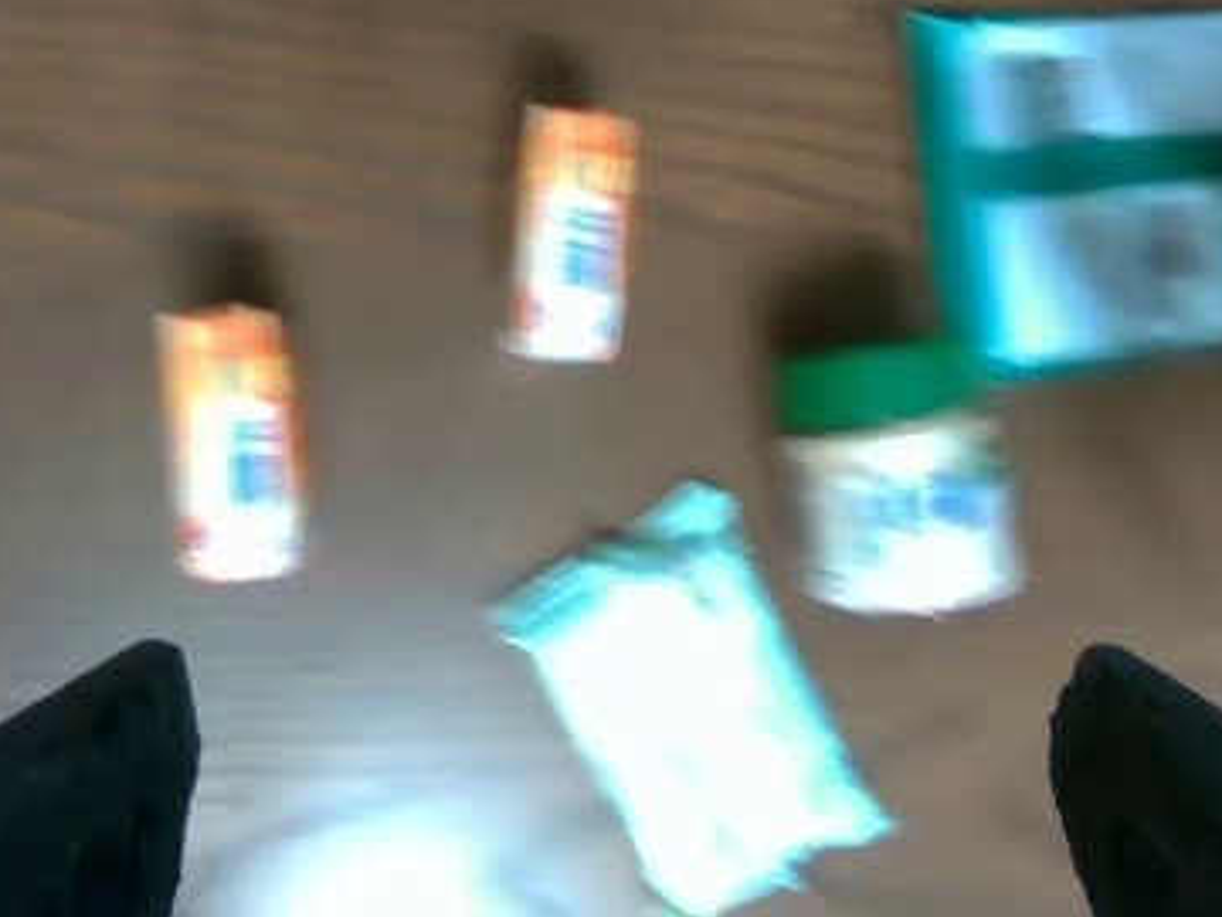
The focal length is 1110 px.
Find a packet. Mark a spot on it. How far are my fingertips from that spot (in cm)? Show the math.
Where the fingertips would meet: pixel (603, 704), depth ≈ 9.5 cm
Packet: pixel (643, 623), depth ≈ 36.6 cm
Ahead = object depth - fingertip depth = 36.6 - 9.5 = 27.1 cm
Right of the fingertips ≈ 1.0 cm
Down from the fingertips ≈ 6.9 cm
Total distance = sqrt(ahead^2 + right^2 + down^2) = sqrt(27.1^2 + 1.0^2 + 6.9^2) = 28.0 cm
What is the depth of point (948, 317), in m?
0.418
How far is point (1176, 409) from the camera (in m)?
0.447
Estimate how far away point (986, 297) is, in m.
0.408
